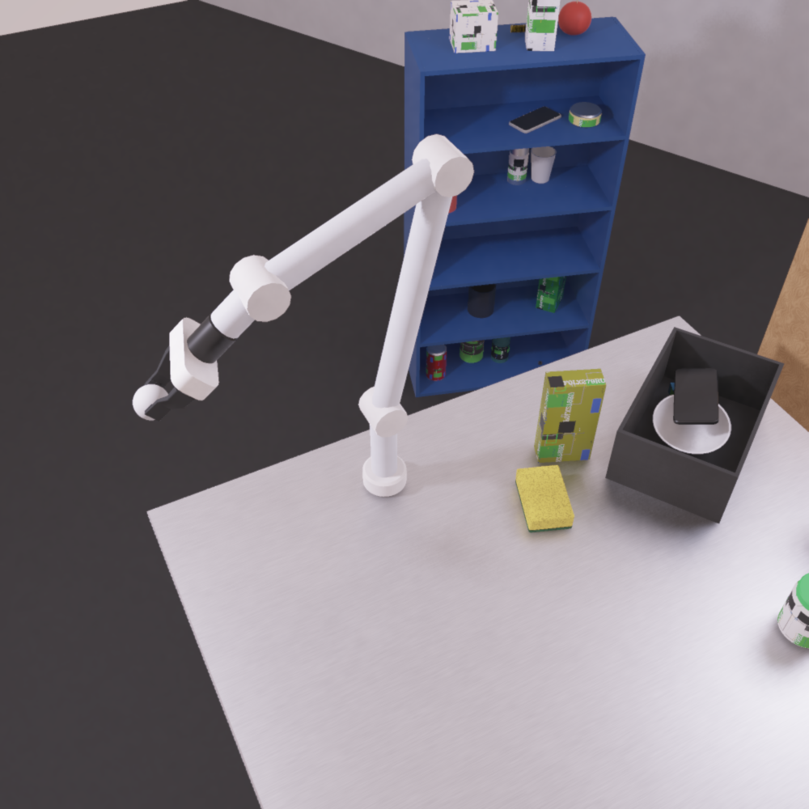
### Which object, the sponge @ (x=544, y=498) or the spot at pixel (x=671, y=27), has more distance to the camera?
spot at pixel (x=671, y=27)

### which of the box @ (x=569, y=415) and the spot at pixel (x=289, y=777) does the camera see from farther away
box @ (x=569, y=415)

### From this vantage point, how far off is the phone @ (x=696, y=396) (m)? No need to be exact.
1.6

### Estimate the camera's range to the spot at pixel (x=783, y=486). Give it in m. No need to be exact.
1.6

### Not the pixel distance, the real one: how far is the phone @ (x=696, y=396) from the spot at pixel (x=289, y=777) (m)? No need to be exact.
0.9

### Can you measure the spot at pixel (x=772, y=387) to the box @ (x=569, y=415) (m)? No need to be exact.
0.4

### hey which is further back, the spot at pixel (x=772, y=387) or the spot at pixel (x=110, y=175)
spot at pixel (x=110, y=175)

